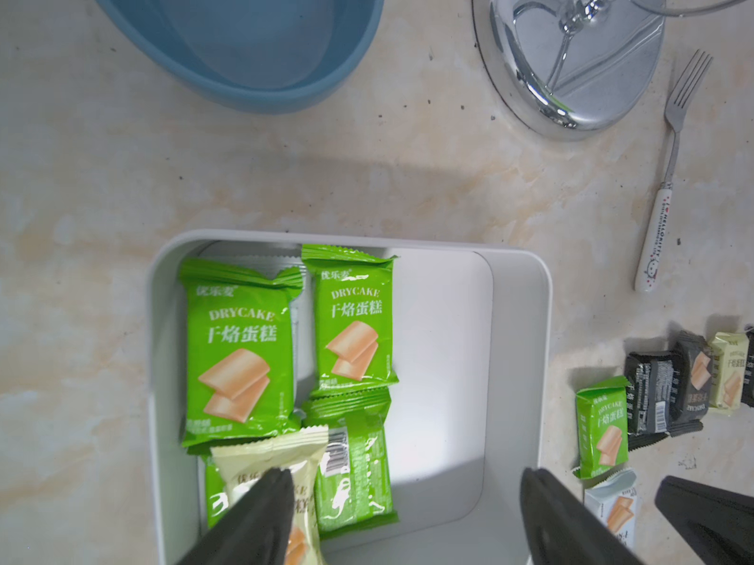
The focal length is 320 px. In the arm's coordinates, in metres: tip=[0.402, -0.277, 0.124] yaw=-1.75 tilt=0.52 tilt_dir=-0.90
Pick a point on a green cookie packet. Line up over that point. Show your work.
Green cookie packet: at (354, 277)
Going straight down, the gripper lands at: (342, 380)
Offset right in the picture ≈ 0.007 m
Offset up in the picture ≈ 0.051 m
Picture right, in the arm's axes = (cos(yaw), sin(yaw)) = (cos(-1.75), sin(-1.75)) = (-0.178, -0.984)
Picture up, in the arm's axes = (-sin(yaw), cos(yaw)) = (0.984, -0.178)
Move = offset right × picture right + offset up × picture up = 0.007 × (-0.178, -0.984) + 0.051 × (0.984, -0.178) = (0.049, -0.016) m
New position = tip + move = (0.402, -0.277) + (0.049, -0.016) = (0.451, -0.293) m
Distance to move = √(0.049² + (-0.016)²) = 0.052 m
Already lined up (within 0.02 m)? 0.052 ≥ 0.02, so no
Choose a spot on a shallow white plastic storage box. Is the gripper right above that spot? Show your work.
Shallow white plastic storage box: at (470, 293)
Going straight down, the gripper lands at: (342, 380)
Offset right in the picture ≈ 0.092 m
Offset up in the picture ≈ 0.038 m
Picture right, in the arm's axes = (cos(yaw), sin(yaw)) = (cos(-1.75), sin(-1.75)) = (-0.178, -0.984)
Picture up, in the arm's axes = (-sin(yaw), cos(yaw)) = (0.984, -0.178)
Move = offset right × picture right + offset up × picture up = 0.092 × (-0.178, -0.984) + 0.038 × (0.984, -0.178) = (0.021, -0.097) m
New position = tip + move = (0.402, -0.277) + (0.021, -0.097) = (0.423, -0.374) m
Distance to move = √(0.021² + (-0.097)²) = 0.099 m
Lined up (within 0.02 m)? 0.099 ≥ 0.02, so no
